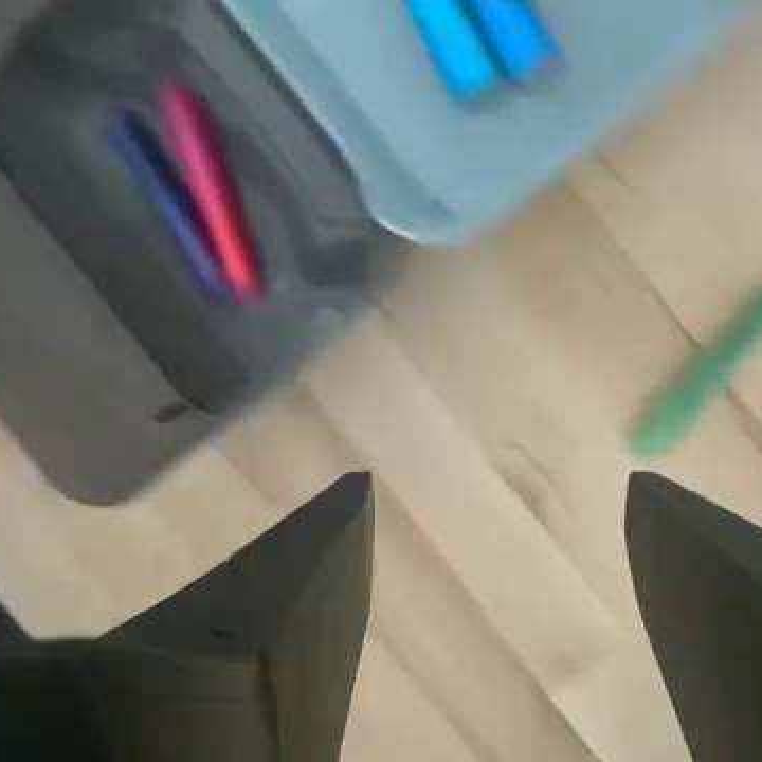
forward gap from the gripper tips along the gripper's pointing direction to the green marker at (716,363): 147mm
the dark tray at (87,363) L-R distance from jaws: left 149mm
the purple marker at (168,202) left or right of hand: left
forward reach from fingertips to the dark tray: 157mm
sideways offset of the green marker at (716,363) from fingertips: right 92mm
